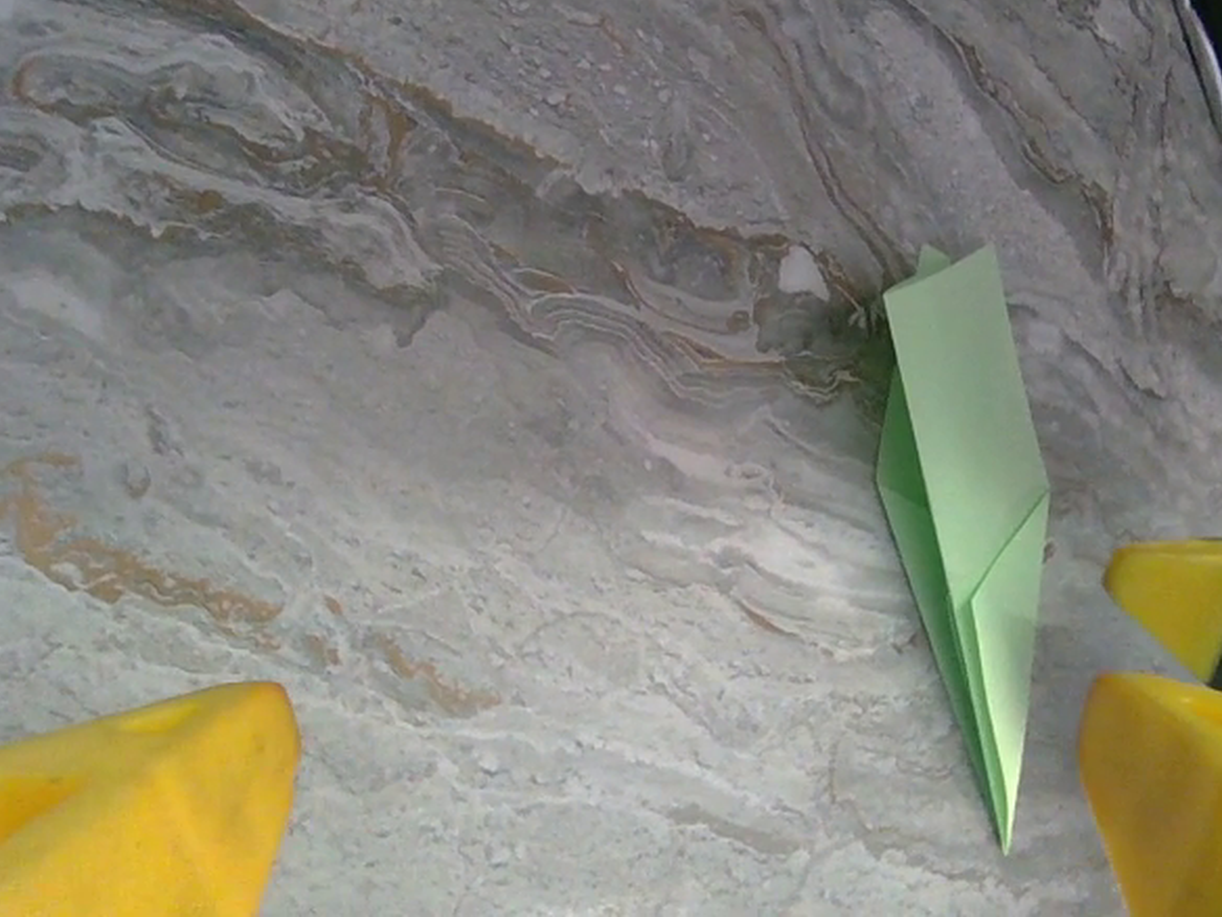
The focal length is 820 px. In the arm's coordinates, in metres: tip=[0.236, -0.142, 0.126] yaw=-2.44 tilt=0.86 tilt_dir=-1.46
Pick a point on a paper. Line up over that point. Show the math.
Paper: pixel (961, 476)
Spot straight below the gripper: (410, 666)
Gap right in the picture ≈ 0.176 m
Gap up in the picture ≈ 0.057 m
Picture right, in the arm's axes = (cos(yaw), sin(yaw)) = (cos(-2.44), sin(-2.44)) = (-0.764, -0.645)
Picture up, in the arm's axes = (-sin(yaw), cos(yaw)) = (0.645, -0.764)
Move = gap right * picture right + gap up * picture up = 0.176 * (-0.764, -0.645) + 0.057 * (0.645, -0.764) = (-0.098, -0.157) m
New position = tip + move = (0.236, -0.142) + (-0.098, -0.157) = (0.138, -0.299) m
Distance to move = sqrt((-0.098)^2 + (-0.157)^2) = 0.185 m
Lined up already (within 0.02 m)? 0.185 >= 0.02, so no
